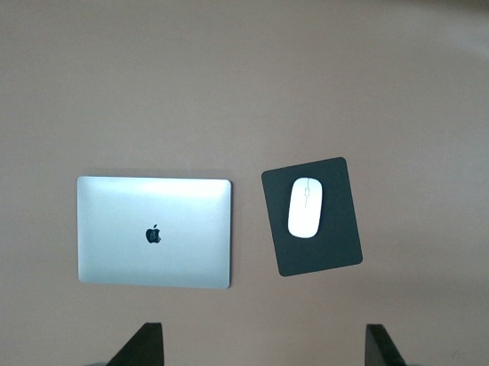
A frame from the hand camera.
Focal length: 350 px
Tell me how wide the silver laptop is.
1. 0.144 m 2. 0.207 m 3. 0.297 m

2

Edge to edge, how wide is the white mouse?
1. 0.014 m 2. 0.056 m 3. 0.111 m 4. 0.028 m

2

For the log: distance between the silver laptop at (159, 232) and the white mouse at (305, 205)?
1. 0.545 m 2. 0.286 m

2

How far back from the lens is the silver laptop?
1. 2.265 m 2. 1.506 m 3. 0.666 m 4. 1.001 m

3

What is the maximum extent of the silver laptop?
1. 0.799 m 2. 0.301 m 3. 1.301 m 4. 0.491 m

2

